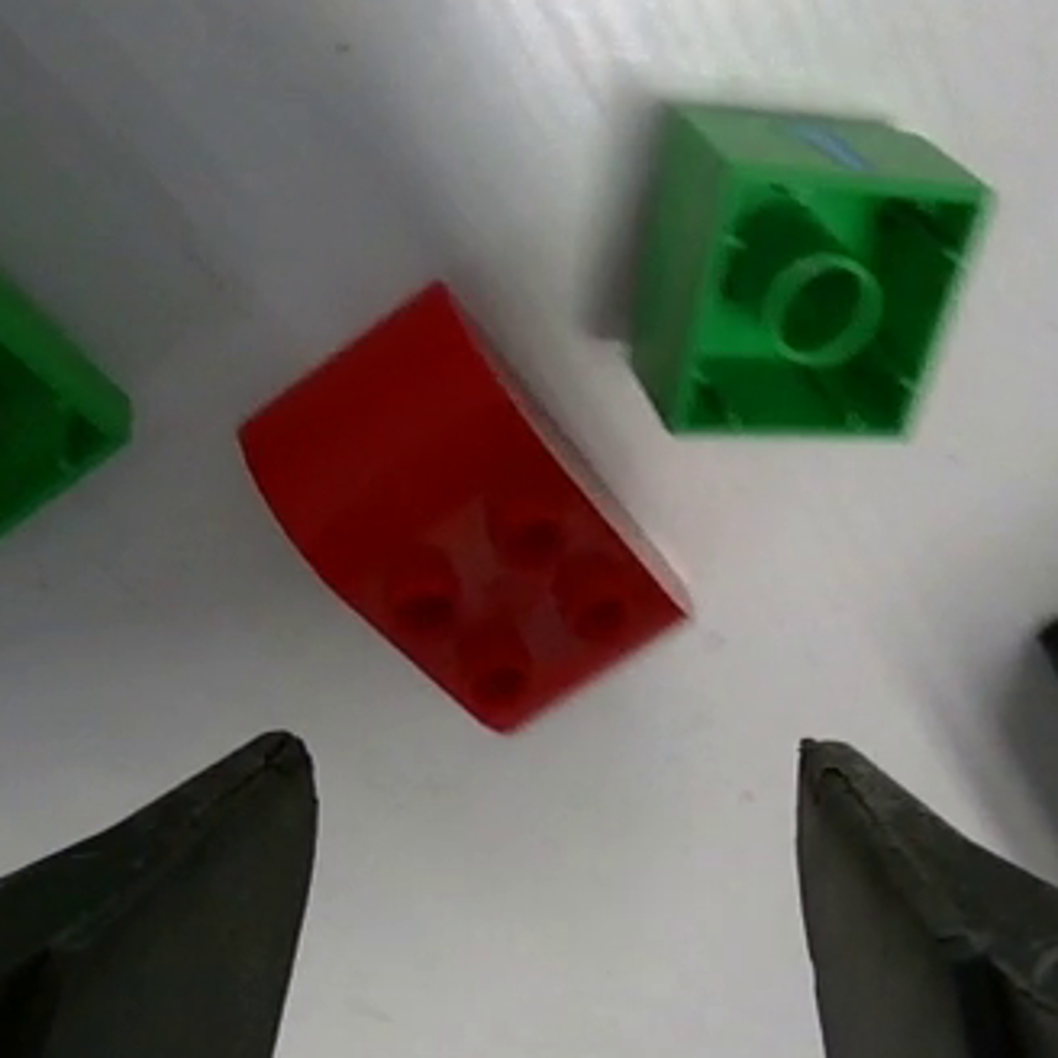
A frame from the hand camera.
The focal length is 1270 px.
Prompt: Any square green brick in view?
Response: Yes.

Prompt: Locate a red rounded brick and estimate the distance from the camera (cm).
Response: (466,504), 15.1 centimetres

